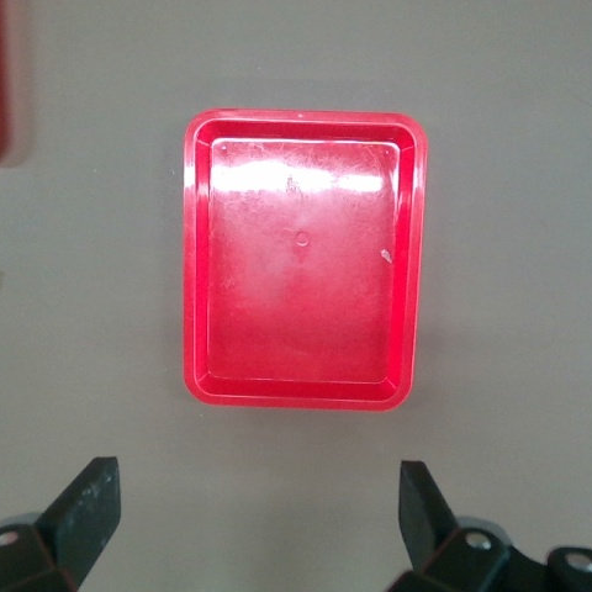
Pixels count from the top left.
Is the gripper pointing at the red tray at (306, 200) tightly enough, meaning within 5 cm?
No.
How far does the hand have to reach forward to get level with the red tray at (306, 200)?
404 mm.
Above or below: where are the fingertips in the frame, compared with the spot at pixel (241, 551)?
Above.
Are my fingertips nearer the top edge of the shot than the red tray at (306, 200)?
No.
